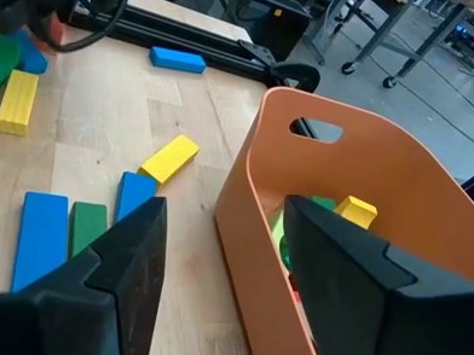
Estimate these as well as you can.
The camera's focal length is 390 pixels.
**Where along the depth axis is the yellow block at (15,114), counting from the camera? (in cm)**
roughly 31.4 cm

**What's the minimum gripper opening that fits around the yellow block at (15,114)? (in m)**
roughly 0.024 m

